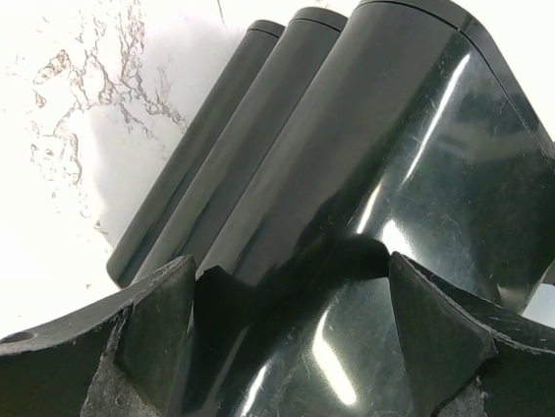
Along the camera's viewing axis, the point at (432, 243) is 156 millimetres out.
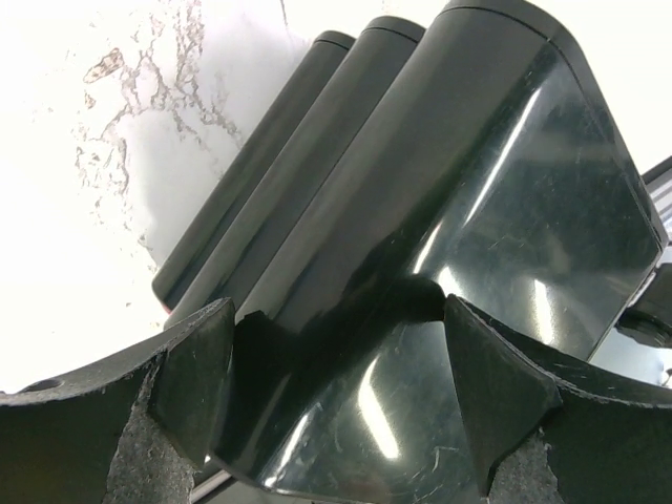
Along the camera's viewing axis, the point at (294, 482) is 140 millimetres out.
